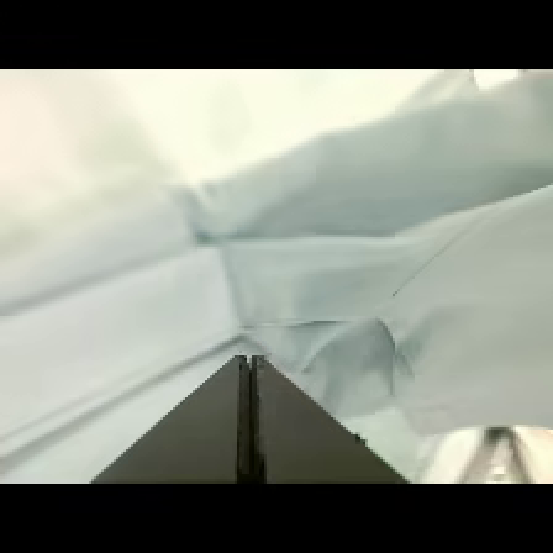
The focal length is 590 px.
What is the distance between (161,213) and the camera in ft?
0.954

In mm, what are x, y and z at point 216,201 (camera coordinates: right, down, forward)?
(-22, -45, 315)

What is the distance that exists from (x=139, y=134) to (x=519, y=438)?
0.516 metres

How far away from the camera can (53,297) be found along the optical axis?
25.6cm

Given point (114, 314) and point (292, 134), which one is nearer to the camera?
point (114, 314)

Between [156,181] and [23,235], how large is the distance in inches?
2.80

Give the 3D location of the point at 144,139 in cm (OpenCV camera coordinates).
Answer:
(-5.4, -6.9, 28.0)

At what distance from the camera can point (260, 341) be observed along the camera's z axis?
34.0 centimetres

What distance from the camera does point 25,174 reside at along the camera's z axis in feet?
0.792

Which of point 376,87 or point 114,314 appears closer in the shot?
point 114,314

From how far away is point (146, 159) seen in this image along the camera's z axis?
0.282 m

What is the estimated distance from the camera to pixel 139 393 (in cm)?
28.6

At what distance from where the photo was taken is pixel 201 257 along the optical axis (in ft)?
1.017

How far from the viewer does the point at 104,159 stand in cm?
26.6

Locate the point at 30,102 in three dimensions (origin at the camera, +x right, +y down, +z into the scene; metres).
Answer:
(-0.091, -0.074, 0.239)

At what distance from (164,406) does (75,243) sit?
0.091m

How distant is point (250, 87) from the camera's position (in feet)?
1.074

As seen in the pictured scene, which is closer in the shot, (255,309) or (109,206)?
(109,206)

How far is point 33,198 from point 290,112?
6.64 inches

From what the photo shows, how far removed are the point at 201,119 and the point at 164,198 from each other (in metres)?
0.048

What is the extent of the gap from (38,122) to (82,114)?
0.069ft
